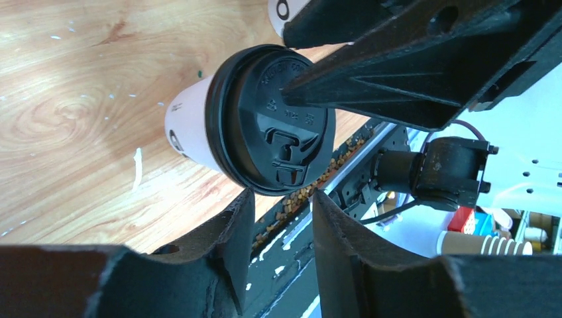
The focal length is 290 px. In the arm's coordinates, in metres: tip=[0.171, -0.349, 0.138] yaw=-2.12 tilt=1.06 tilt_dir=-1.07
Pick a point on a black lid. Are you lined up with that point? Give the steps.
Black lid: pixel (270, 137)
Spot straight below the gripper: (268, 192)
Error right in the picture ≈ -0.003 m
Error up in the picture ≈ 0.030 m
Picture right, in the arm's axes = (cos(yaw), sin(yaw)) = (cos(-2.12), sin(-2.12)) = (-0.522, -0.853)
Picture up, in the arm's axes = (-sin(yaw), cos(yaw)) = (0.853, -0.522)
Move = error right × picture right + error up × picture up = -0.003 × (-0.522, -0.853) + 0.030 × (0.853, -0.522) = (0.027, -0.013) m
Goal = tip + move = (0.171, -0.349) + (0.027, -0.013) = (0.198, -0.362) m
Length of the move = √(0.027² + (-0.013)²) = 0.030 m
Lined up (within 0.02 m)? 0.030 ≥ 0.02, so no
